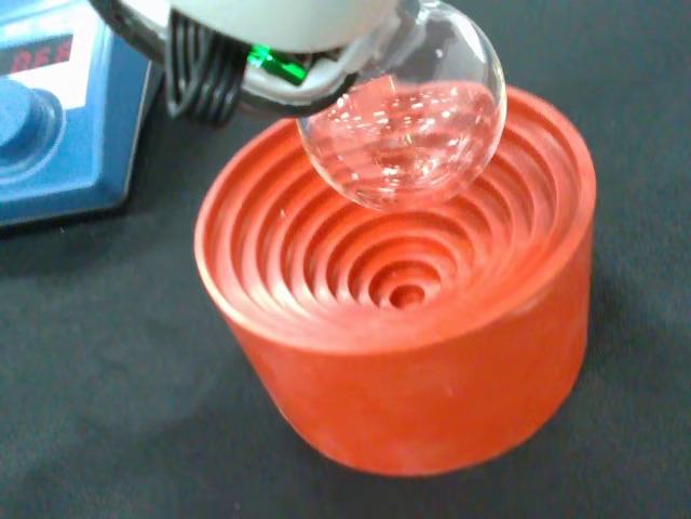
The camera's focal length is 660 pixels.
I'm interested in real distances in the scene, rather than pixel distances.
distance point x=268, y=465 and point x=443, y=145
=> The actual distance between point x=268, y=465 and point x=443, y=145 is close to 9.2 centimetres.
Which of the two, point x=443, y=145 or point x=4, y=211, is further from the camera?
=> Between point x=443, y=145 and point x=4, y=211, the greater distance from the camera belongs to point x=4, y=211.
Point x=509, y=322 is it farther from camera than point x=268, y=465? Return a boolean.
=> false
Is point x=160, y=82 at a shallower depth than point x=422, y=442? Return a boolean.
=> false
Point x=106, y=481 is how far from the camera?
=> From where the picture was taken, point x=106, y=481 is about 17.8 centimetres away.
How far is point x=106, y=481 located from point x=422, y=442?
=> A straight line from point x=106, y=481 to point x=422, y=442 would be 8.8 centimetres long.
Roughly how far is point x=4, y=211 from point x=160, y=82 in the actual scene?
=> The direct distance between point x=4, y=211 and point x=160, y=82 works out to 9.8 centimetres.
